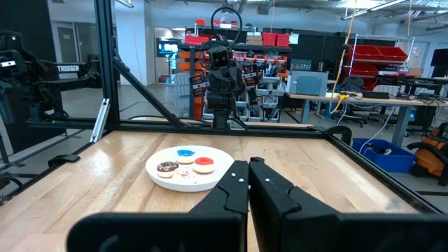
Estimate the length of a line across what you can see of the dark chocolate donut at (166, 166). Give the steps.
Actual span ~ 4.5 cm
Edges: (157, 166), (178, 166)
Span in the image = 178 - 157 = 21 px
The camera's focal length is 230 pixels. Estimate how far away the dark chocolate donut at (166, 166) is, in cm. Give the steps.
Distance from the camera = focal length * actual span / span in the image = 230 * 4.5 / 21 = 49.3 cm
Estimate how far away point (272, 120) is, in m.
2.290
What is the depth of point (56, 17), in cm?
429.3
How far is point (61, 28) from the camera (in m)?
4.342
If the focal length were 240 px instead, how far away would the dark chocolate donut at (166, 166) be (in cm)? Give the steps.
Distance from the camera = focal length * actual span / span in the image = 240 * 4.5 / 21 = 51.4 cm
